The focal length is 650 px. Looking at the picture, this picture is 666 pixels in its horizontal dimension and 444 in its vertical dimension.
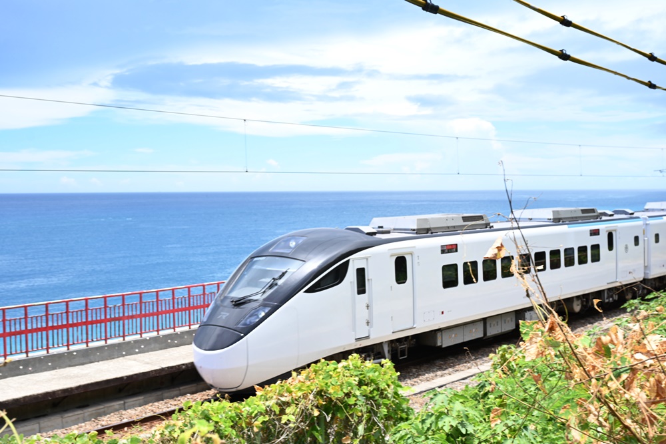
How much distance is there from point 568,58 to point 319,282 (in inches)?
223

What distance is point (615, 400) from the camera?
3029 millimetres

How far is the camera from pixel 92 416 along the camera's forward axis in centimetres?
1200

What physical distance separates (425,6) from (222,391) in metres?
7.99

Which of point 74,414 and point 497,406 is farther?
point 74,414

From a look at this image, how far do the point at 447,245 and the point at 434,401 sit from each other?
9250 millimetres

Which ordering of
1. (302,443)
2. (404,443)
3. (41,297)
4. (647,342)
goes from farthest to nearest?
(41,297) → (302,443) → (404,443) → (647,342)

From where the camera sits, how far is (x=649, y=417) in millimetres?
2783

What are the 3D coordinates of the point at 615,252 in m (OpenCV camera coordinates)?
(7.94, 0.86, 18.38)

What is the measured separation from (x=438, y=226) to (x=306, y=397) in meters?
9.18

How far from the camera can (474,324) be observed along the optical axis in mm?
14617

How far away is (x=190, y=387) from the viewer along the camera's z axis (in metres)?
13.4

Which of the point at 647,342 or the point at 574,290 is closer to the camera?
the point at 647,342

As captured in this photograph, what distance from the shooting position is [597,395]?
3021mm

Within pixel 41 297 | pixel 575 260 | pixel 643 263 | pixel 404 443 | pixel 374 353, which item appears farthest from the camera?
pixel 41 297

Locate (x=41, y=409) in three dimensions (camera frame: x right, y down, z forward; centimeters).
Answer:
(-525, 339, 1177)

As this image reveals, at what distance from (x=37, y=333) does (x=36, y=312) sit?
135 feet

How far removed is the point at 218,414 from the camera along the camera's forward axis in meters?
4.69

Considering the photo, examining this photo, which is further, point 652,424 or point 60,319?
point 60,319

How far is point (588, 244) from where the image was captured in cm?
1717

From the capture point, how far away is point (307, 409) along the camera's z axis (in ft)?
16.5

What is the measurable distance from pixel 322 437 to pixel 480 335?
1034 centimetres

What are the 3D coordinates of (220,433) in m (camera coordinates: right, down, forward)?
(-0.78, 1.47, 4.55)
